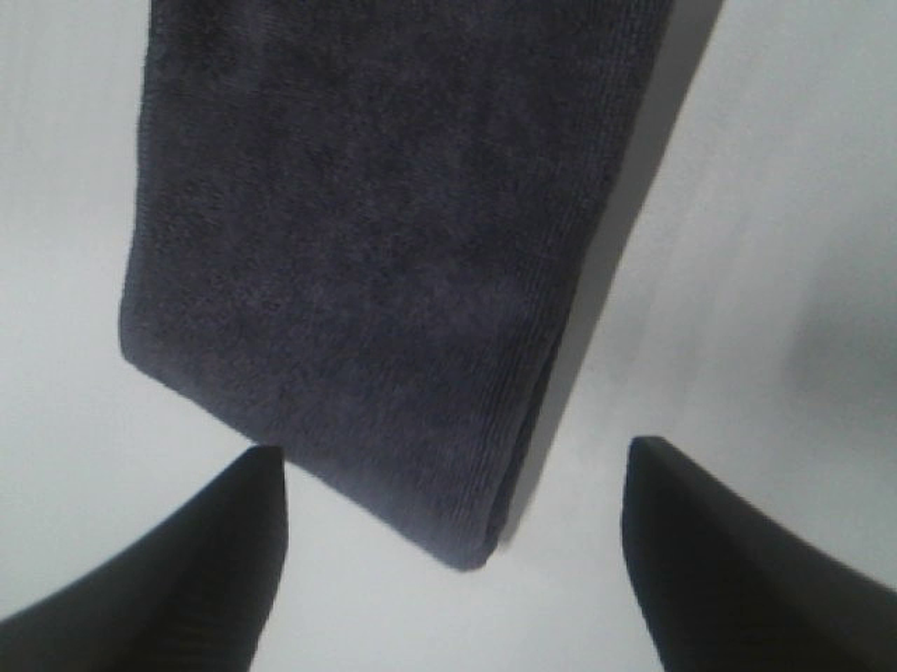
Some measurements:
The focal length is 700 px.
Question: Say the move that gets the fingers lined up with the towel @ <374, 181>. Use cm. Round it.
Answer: left by 2 cm; up by 4 cm

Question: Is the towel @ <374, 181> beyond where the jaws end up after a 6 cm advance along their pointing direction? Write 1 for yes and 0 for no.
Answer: 1

